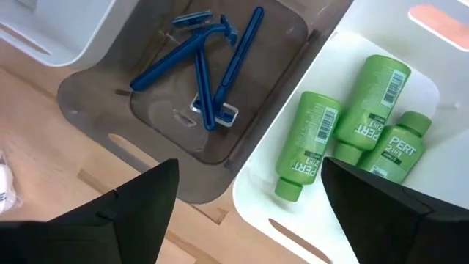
Would moving right or moving left take the gripper away from the white bin at column 378, row 28?
A. left B. right
-> A.
Is the small green plastic bottle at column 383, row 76 farther from the gripper's fingertips than 8 centimetres, taking the shortest straight path?
A. No B. Yes
-> B.
If the white bin at column 378, row 28 is your reference, is the small green plastic bottle up or down in this image?
A. up B. down
-> B.
